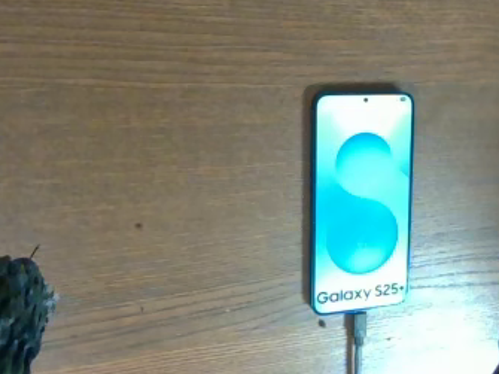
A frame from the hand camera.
Counting only the direction the gripper points, the phone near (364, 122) is ahead of the jaw tips by 9.1 in.
Centering the tool tip on the phone calls for a sideways translation of 2.2 in to the right.
